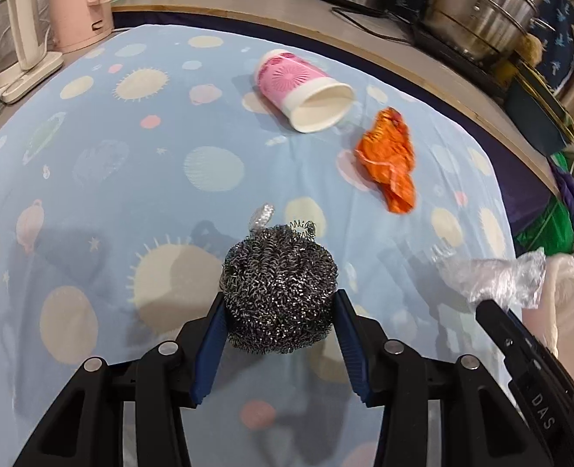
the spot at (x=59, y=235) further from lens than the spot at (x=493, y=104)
nope
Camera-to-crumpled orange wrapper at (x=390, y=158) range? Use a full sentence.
The estimated depth of the crumpled orange wrapper at (x=390, y=158) from the camera is 20.8 centimeters.
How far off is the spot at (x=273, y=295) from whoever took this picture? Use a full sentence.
The distance from the camera to the spot at (x=273, y=295) is 9.9 centimeters.
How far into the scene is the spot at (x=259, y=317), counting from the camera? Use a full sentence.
From where the picture was taken, the spot at (x=259, y=317) is about 9.8 centimeters away.
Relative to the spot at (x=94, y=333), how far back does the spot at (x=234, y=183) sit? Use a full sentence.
From the viewpoint, the spot at (x=234, y=183) is farther than the spot at (x=94, y=333) by approximately 7.3 centimeters.
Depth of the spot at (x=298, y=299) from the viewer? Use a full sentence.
From where the picture was taken, the spot at (x=298, y=299) is about 10.1 centimeters away.
